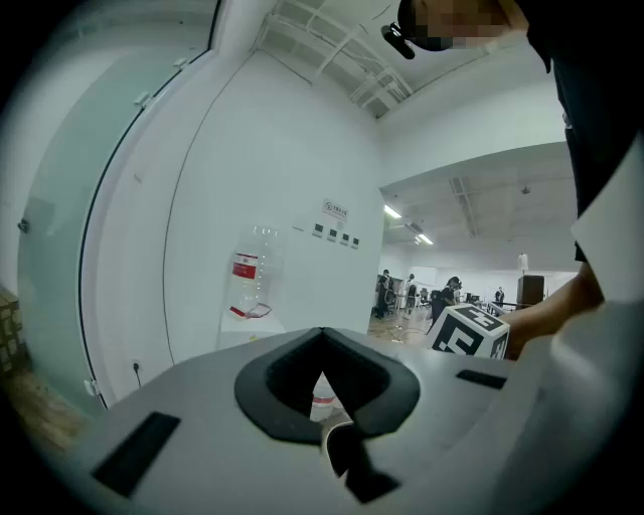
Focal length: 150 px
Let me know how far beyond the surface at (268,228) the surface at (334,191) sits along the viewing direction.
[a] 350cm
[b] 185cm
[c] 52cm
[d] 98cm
c
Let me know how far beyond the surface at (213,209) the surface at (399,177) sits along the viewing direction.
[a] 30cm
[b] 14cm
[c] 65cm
c
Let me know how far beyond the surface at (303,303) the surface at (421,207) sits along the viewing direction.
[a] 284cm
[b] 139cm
a
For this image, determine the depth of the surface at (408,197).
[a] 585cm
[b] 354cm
b
